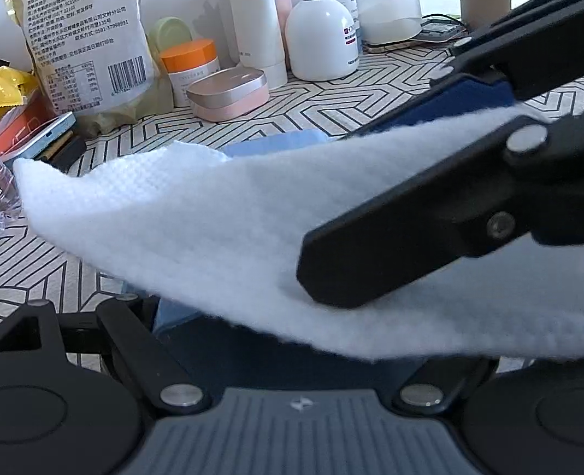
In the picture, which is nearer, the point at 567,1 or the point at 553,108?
the point at 567,1

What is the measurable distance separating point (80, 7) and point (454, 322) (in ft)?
1.33

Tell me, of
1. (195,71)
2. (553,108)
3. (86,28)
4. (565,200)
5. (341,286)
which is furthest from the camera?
(195,71)

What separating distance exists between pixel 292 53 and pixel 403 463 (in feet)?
1.34

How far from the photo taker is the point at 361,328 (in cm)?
7.9

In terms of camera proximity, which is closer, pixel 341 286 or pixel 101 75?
pixel 341 286

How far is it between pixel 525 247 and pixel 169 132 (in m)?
0.33

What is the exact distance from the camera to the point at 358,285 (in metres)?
0.07

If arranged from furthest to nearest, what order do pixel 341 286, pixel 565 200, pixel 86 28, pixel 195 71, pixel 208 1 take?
1. pixel 208 1
2. pixel 195 71
3. pixel 86 28
4. pixel 341 286
5. pixel 565 200

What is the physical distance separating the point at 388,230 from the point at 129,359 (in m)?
0.06

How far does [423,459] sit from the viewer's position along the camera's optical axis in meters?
0.05

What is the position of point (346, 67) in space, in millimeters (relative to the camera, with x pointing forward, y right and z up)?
(386, 55, 172)

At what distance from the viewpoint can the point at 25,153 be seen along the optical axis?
0.29 metres

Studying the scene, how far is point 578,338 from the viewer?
0.06 m

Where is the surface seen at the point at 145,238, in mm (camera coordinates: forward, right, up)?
(93, -35, -1)

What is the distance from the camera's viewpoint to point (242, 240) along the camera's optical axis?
0.291ft

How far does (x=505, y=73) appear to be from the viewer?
3.74 inches

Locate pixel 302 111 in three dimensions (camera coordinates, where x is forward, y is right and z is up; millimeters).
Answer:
(334, 9, 106)

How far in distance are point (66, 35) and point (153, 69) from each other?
100 millimetres

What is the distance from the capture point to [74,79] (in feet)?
1.12

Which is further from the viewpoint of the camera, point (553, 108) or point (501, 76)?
point (553, 108)

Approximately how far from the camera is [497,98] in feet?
0.30

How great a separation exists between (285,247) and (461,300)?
0.125ft
